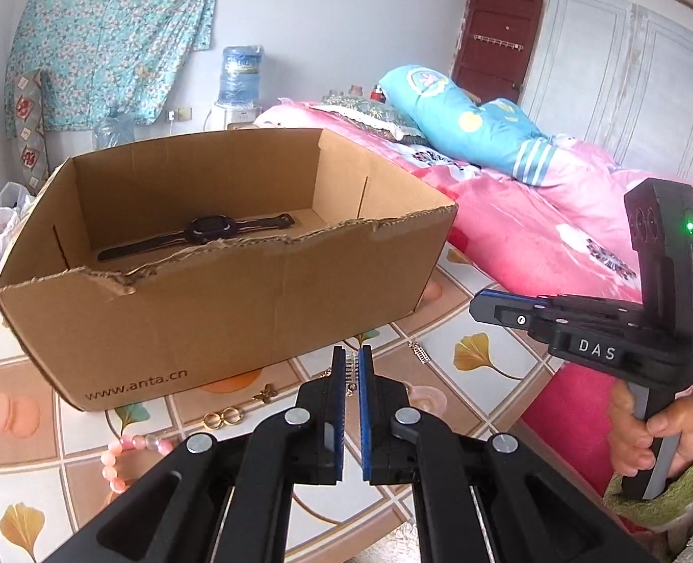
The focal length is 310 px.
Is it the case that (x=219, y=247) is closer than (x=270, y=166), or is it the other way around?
(x=219, y=247)

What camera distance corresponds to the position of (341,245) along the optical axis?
0.180 meters

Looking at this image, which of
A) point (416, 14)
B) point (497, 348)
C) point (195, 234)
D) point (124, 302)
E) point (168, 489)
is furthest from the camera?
point (416, 14)

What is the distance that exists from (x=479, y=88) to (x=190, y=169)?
3.094 m

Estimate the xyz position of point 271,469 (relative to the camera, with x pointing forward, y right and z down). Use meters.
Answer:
(0.058, -0.017, 0.041)

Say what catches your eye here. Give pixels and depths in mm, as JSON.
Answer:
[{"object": "box", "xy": [228, 306], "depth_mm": 162}]

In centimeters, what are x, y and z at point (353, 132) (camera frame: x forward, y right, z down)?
(63.0, 1.5, -32.4)

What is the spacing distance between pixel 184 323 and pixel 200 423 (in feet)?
0.241

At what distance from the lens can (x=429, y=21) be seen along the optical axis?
2057mm

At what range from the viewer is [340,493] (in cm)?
15.6

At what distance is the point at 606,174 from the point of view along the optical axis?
486 mm

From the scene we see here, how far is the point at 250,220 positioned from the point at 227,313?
23.0 centimetres

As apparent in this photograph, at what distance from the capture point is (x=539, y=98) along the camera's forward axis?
2.005 metres

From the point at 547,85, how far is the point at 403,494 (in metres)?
3.031

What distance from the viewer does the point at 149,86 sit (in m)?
1.347

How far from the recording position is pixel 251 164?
33.6cm

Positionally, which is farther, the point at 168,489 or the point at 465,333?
the point at 465,333

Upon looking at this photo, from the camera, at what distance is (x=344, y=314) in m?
0.229
